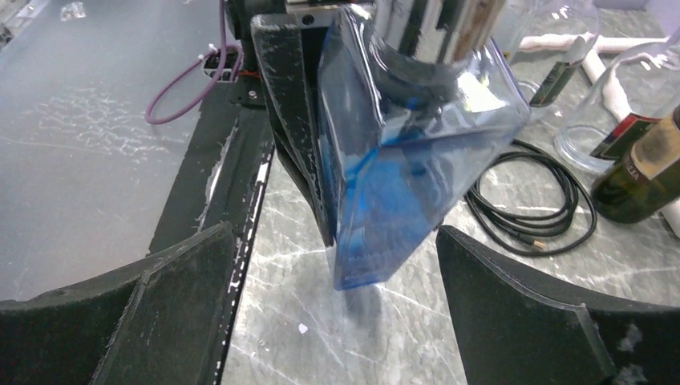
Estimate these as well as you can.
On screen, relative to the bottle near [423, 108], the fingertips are lower.
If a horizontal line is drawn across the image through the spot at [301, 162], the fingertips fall below it.
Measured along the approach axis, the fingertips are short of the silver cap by 0.9 centimeters.
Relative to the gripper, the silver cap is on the right.
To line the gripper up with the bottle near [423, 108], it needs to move 2.9 centimeters to the right.
